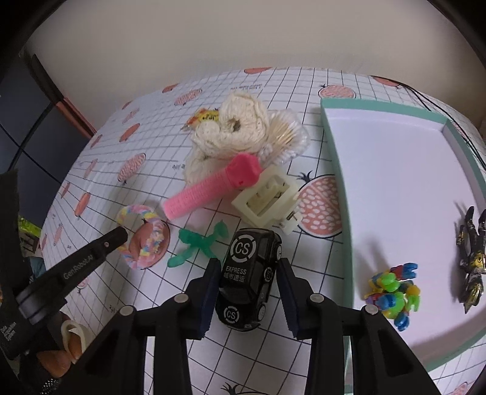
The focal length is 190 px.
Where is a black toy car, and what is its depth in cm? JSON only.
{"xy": [254, 254], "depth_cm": 10.8}
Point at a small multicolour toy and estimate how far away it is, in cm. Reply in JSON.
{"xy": [395, 294], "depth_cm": 7.7}
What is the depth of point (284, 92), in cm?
26.2
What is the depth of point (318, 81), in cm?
26.0
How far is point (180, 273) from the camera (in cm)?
16.9
